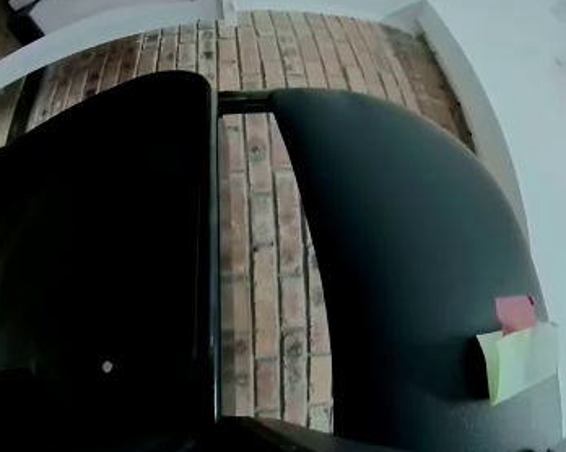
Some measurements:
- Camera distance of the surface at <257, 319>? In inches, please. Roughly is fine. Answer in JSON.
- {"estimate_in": 18}
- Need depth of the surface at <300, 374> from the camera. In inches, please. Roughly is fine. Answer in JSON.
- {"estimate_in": 18}
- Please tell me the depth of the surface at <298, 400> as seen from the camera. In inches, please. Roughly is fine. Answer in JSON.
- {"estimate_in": 17}
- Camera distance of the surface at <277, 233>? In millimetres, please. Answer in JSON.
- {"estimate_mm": 530}
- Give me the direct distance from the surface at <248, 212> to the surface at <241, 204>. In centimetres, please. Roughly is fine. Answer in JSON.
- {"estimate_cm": 2}
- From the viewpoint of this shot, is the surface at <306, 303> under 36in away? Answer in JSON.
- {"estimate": true}
